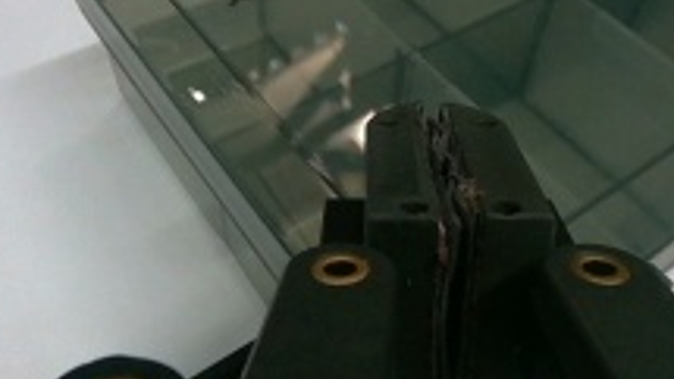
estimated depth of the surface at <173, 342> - 148 millimetres.
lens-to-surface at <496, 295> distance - 78 millimetres.
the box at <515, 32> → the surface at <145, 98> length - 91 millimetres.
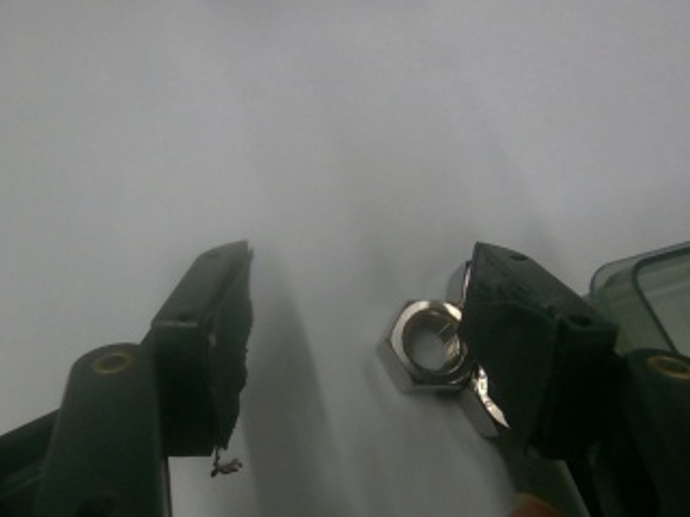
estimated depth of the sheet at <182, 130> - 140 millimetres.
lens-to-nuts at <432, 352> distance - 123 millimetres.
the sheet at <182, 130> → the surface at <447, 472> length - 120 millimetres.
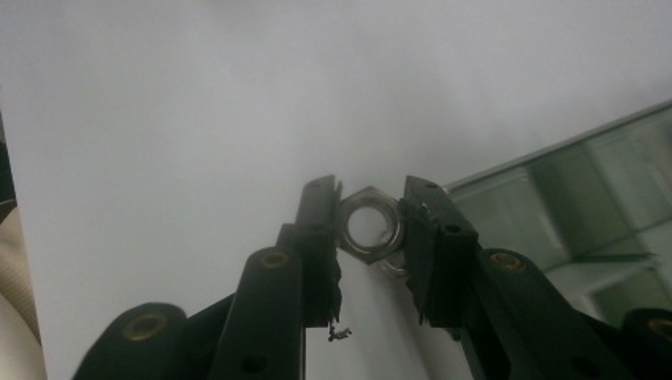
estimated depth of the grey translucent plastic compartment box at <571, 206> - 167 millimetres.
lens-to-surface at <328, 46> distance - 187 millimetres.
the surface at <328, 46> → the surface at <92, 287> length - 167 millimetres.
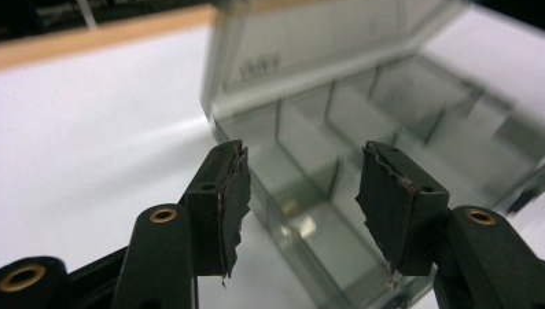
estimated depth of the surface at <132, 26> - 384 millimetres.
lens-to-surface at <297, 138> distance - 196 millimetres.
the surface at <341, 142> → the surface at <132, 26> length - 320 millimetres.
